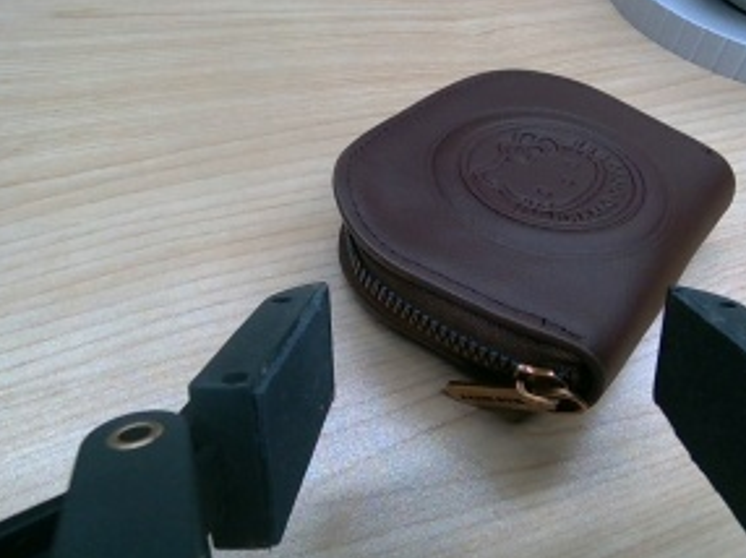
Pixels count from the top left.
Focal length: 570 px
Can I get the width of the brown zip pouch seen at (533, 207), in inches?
About 3.3 in.
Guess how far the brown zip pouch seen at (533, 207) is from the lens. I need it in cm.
Somewhere near 13.7 cm.
